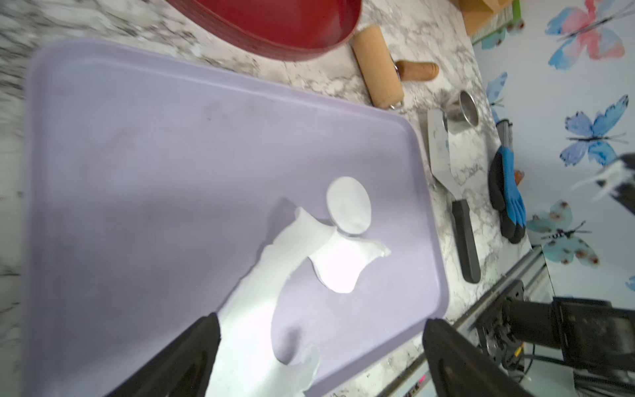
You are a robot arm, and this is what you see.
**What's the straight-line gap from fingertip to the dough @ (247, 326)? Reply in plain English.**
The gap from the gripper tips to the dough @ (247, 326) is around 107 mm.

